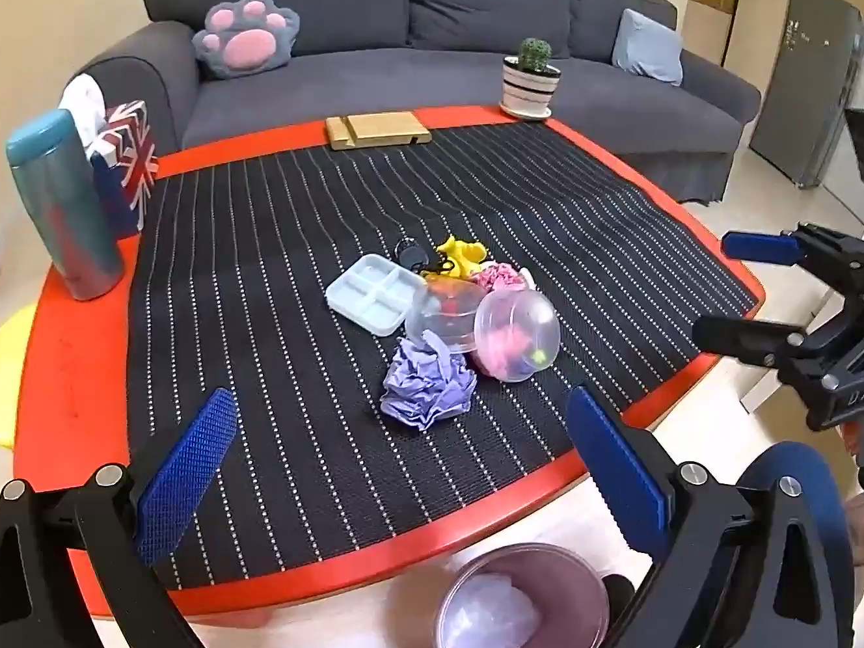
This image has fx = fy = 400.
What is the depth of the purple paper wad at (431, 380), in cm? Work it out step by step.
Real span ≈ 4.8 cm
Edge pixels: (413, 426), (446, 345)
Span in pixels = √((446 - 413)² + (426 - 345)²) = 87 px
Depth = focal length · real span / span in pixels = 400 · 4.8 / 87 = 22.1 cm
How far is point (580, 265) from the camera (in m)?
0.334
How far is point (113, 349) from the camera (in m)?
0.243
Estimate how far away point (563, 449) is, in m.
0.210
